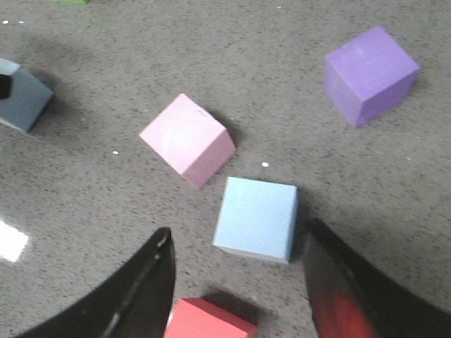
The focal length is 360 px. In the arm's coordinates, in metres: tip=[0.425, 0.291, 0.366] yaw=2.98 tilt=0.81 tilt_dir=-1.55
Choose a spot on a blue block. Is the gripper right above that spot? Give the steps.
Blue block: pixel (256, 222)
Where the gripper would land: (296, 296)
Offset right in the picture ~ -0.023 m
Offset up in the picture ~ 0.053 m
Picture right, in the arm's axes = (cos(yaw), sin(yaw)) = (cos(2.98), sin(2.98)) = (-0.987, 0.161)
Picture up, in the arm's axes = (-sin(yaw), cos(yaw)) = (-0.161, -0.987)
Move = offset right * picture right + offset up * picture up = -0.023 * (-0.987, 0.161) + 0.053 * (-0.161, -0.987) = (0.014, -0.056) m
New position = tip + move = (0.425, 0.291) + (0.014, -0.056) = (0.439, 0.235) m
Distance to move = sqrt(0.014**2 + (-0.056)**2) = 0.058 m
Lined up (within 0.02 m)? 0.058 >= 0.02, so no
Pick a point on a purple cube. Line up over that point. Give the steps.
Purple cube: pixel (370, 72)
Where the gripper would land: (296, 296)
Offset right in the picture ~ 0.087 m
Offset up in the picture ~ 0.182 m
Picture right, in the arm's axes = (cos(yaw), sin(yaw)) = (cos(2.98), sin(2.98)) = (-0.987, 0.161)
Picture up, in the arm's axes = (-sin(yaw), cos(yaw)) = (-0.161, -0.987)
Move = offset right * picture right + offset up * picture up = 0.087 * (-0.987, 0.161) + 0.182 * (-0.161, -0.987) = (-0.115, -0.166) m
New position = tip + move = (0.425, 0.291) + (-0.115, -0.166) = (0.310, 0.125) m
Distance to move = sqrt((-0.115)**2 + (-0.166)**2) = 0.202 m
Lined up before the move (within 0.02 m)? 0.202 >= 0.02, so no
